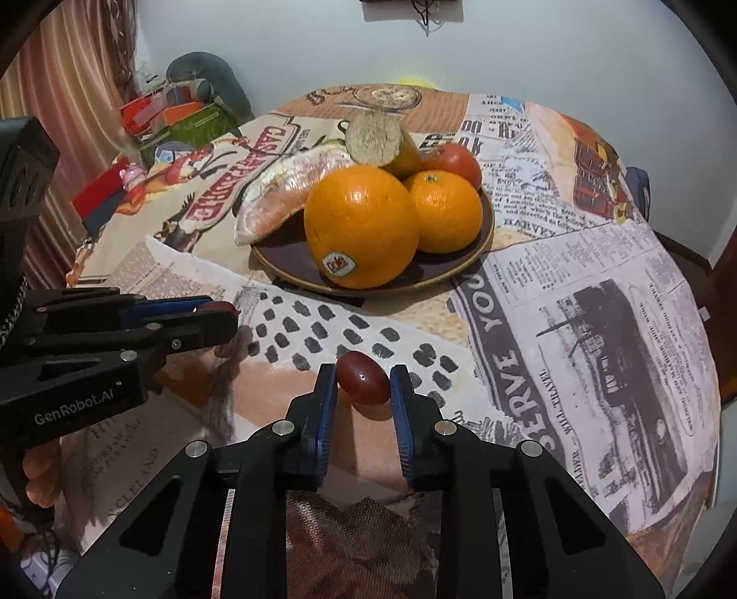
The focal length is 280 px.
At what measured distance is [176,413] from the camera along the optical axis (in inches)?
5.14

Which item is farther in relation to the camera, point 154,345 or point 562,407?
point 562,407

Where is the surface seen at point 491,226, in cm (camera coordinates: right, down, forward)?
(9.2, -5.5, 18.0)

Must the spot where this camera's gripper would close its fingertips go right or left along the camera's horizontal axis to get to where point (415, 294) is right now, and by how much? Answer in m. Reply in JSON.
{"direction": "right", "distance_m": 0.032}

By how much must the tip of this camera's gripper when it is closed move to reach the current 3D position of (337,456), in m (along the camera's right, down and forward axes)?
(-0.012, 0.033, -0.010)

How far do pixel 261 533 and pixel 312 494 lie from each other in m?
0.075

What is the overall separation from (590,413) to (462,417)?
80mm

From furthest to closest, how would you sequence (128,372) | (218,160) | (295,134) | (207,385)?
(295,134) > (218,160) > (207,385) > (128,372)

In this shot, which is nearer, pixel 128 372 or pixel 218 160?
pixel 128 372

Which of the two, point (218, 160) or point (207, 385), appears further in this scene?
point (218, 160)

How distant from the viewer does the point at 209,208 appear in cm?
25.3

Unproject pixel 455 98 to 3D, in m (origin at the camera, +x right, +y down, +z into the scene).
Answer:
(0.179, -0.389, 0.412)

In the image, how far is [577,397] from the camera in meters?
0.120

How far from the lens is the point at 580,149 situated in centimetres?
27.2

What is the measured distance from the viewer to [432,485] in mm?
65

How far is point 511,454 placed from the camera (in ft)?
0.220

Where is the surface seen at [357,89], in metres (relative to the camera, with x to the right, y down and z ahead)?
(-0.006, -0.423, 0.441)

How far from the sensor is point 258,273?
19.9 cm

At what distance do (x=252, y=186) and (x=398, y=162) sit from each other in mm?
105

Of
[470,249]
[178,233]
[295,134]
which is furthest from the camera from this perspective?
[295,134]

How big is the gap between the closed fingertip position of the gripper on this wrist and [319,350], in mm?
36

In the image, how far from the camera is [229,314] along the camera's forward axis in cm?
13.5

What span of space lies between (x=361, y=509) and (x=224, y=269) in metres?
0.189

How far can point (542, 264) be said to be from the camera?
0.174 m

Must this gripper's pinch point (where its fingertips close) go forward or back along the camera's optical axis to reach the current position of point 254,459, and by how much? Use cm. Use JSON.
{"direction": "back", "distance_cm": 6.5}

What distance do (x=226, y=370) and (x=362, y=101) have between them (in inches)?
19.28

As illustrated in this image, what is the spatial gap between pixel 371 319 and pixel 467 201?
0.301 ft
